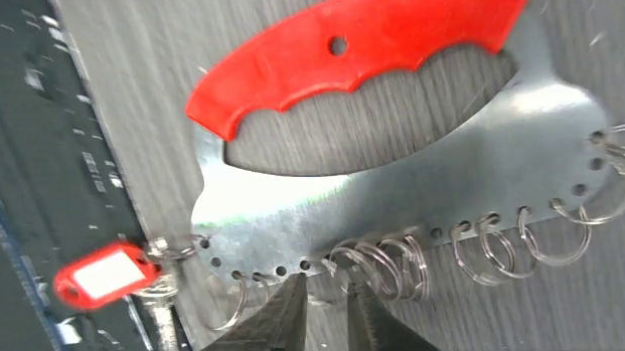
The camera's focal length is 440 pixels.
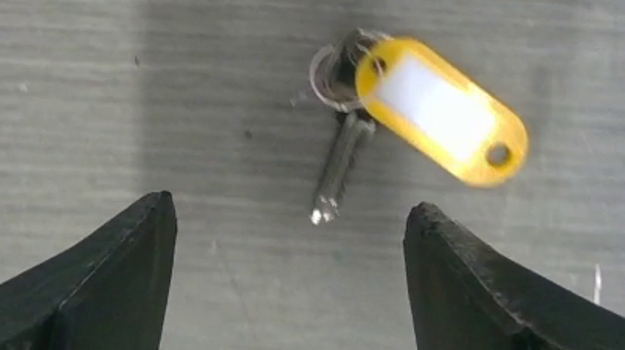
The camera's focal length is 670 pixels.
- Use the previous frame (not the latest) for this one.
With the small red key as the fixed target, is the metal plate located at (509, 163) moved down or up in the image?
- down
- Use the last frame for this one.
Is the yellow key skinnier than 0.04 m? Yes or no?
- yes
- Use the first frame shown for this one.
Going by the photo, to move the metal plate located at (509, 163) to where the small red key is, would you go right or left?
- left
